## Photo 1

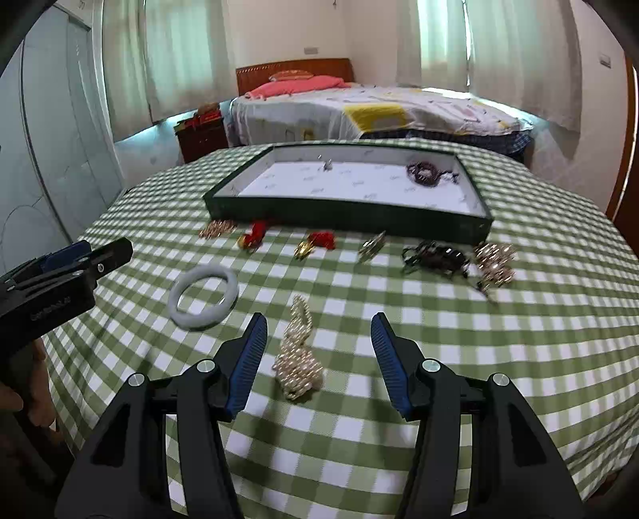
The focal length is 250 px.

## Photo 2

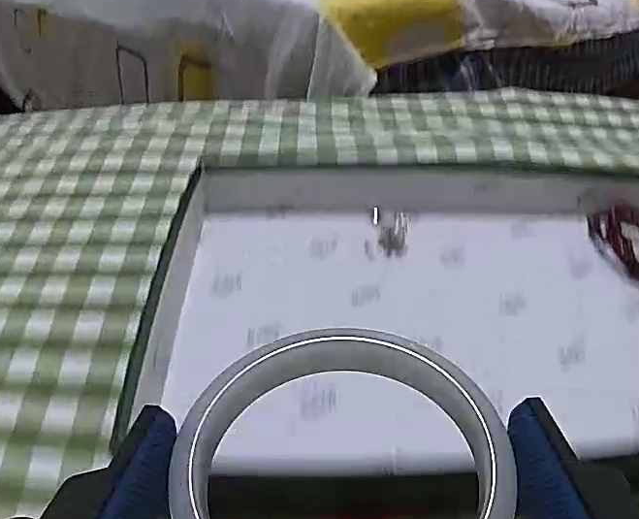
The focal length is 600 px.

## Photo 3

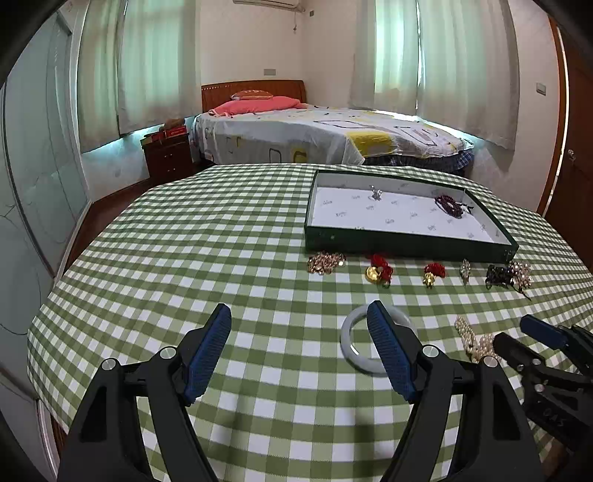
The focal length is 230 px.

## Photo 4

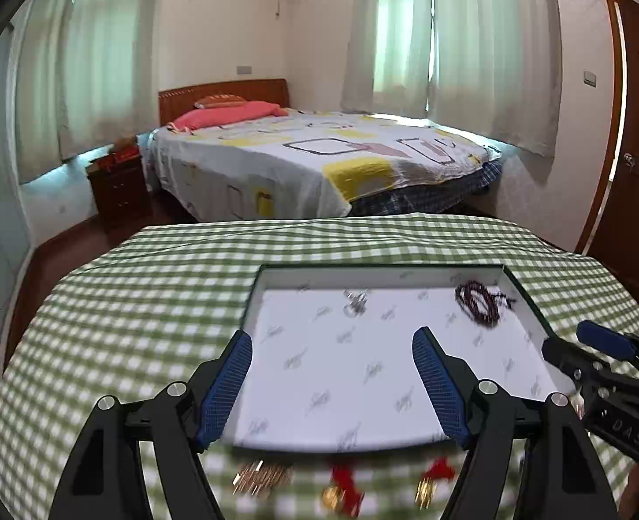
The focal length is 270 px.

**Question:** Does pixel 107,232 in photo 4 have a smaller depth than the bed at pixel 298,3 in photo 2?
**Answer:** no

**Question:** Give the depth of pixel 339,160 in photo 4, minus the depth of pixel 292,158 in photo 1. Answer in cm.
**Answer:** 18.6

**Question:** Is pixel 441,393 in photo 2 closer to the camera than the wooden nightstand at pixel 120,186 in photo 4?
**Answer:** yes

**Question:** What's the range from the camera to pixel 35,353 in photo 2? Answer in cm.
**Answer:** 27.2

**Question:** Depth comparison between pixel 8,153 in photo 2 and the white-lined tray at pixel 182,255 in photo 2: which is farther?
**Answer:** pixel 8,153 in photo 2

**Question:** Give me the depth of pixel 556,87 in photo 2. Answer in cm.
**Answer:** 97.1

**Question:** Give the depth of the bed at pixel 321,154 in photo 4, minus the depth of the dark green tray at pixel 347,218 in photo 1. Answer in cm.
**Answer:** 42.1

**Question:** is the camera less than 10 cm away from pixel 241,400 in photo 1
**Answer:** yes

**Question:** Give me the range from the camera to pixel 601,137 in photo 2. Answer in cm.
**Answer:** 51.5

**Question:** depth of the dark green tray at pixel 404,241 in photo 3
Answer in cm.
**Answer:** 25.0

